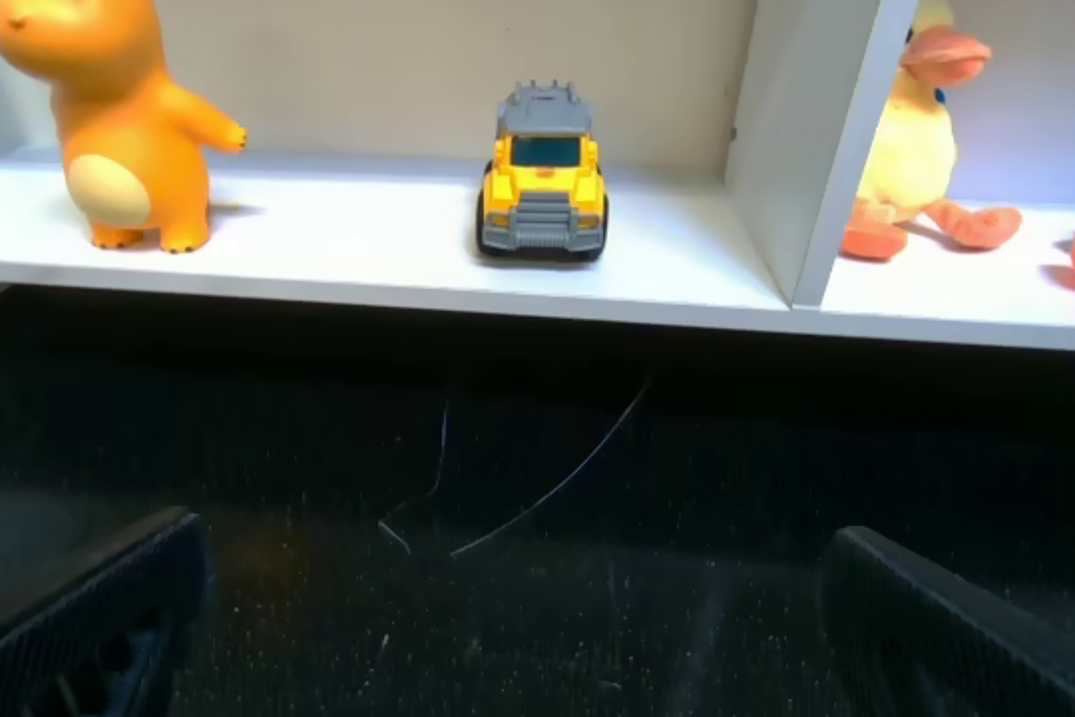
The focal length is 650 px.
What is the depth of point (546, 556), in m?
0.28
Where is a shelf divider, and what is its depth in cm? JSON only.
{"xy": [821, 138], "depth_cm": 26.2}
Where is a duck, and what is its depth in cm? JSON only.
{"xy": [924, 130], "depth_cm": 31.9}
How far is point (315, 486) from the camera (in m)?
0.32
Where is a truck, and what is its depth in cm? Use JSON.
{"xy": [542, 178], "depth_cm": 29.0}
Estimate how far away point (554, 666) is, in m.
0.24
